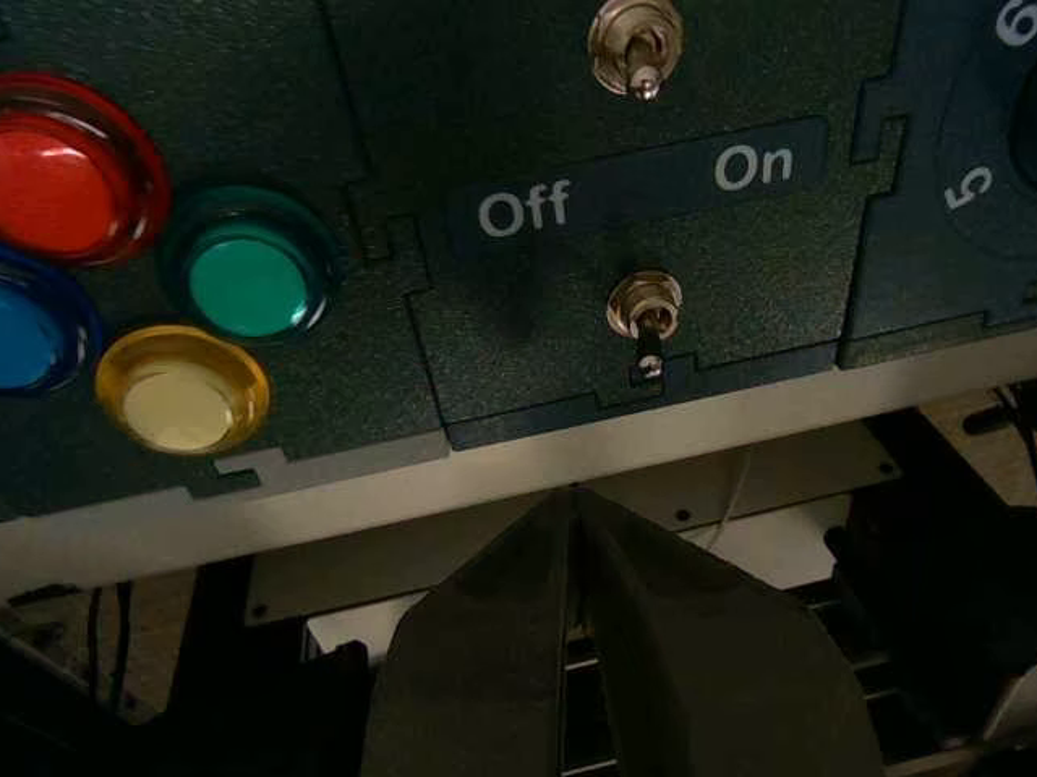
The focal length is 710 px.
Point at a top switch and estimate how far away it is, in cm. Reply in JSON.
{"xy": [637, 46], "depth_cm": 11.8}
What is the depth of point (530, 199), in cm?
13.6
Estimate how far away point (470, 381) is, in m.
0.16
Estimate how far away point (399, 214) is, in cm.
13.3
